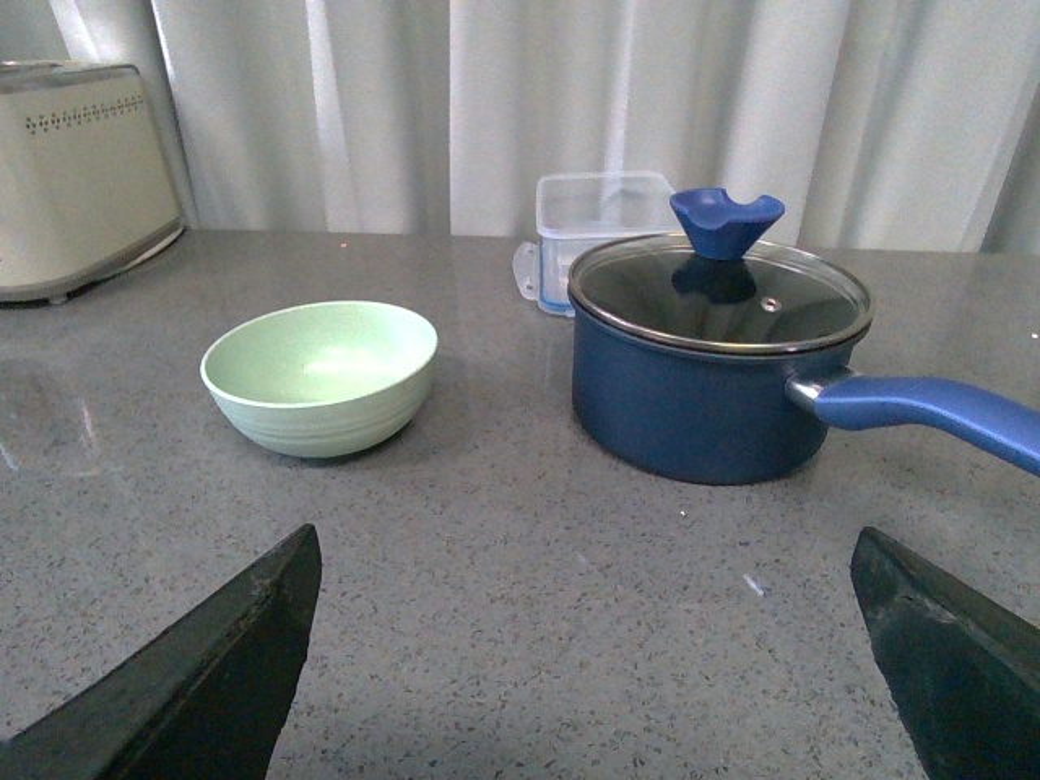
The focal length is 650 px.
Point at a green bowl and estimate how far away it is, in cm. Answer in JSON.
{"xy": [320, 379], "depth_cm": 43.5}
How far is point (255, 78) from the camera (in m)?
0.697
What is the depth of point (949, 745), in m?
0.081
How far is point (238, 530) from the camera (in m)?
0.330
